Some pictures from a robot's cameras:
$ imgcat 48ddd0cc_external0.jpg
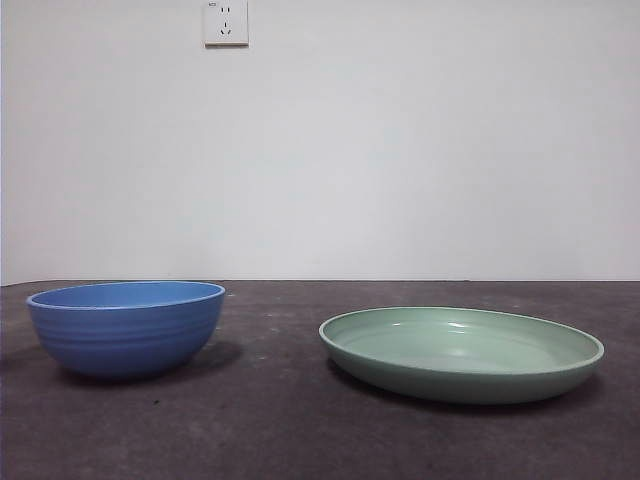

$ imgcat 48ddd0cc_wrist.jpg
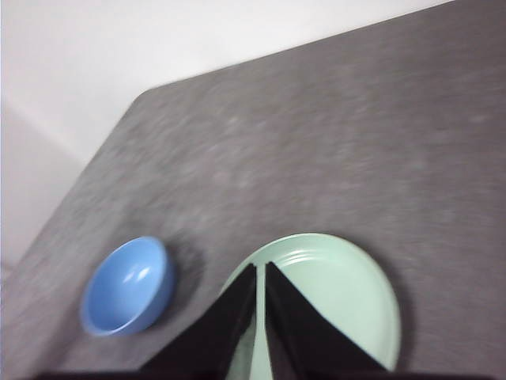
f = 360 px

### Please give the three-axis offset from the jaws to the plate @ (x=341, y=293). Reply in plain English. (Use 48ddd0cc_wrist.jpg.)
The three-part move needed to put the fingertips on the plate @ (x=341, y=293) is 0.084 meters right, 0.163 meters down and 0.202 meters forward.

